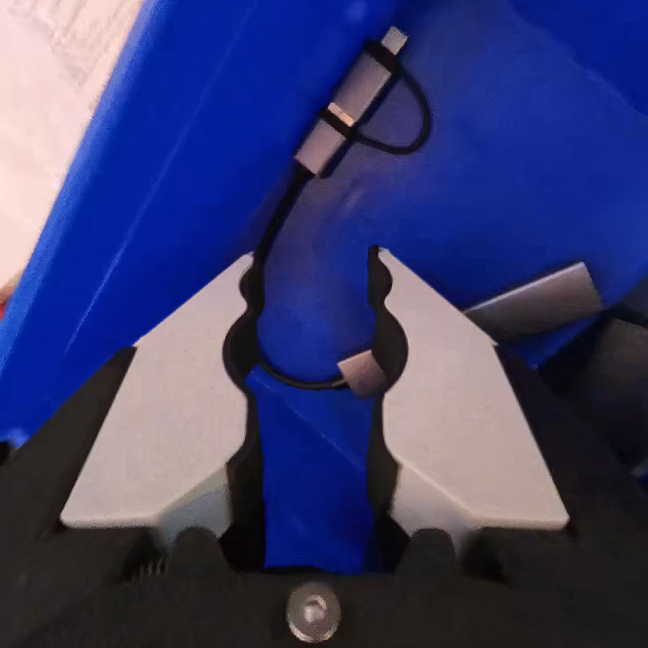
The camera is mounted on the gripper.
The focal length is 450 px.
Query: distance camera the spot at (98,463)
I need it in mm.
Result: 70 millimetres
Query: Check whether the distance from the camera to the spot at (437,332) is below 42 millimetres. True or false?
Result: false
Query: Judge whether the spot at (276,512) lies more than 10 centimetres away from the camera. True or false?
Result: true
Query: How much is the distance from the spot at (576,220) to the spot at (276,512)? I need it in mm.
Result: 164 millimetres
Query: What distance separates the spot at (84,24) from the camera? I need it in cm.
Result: 18.1 centimetres
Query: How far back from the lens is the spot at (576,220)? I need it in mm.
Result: 163 millimetres
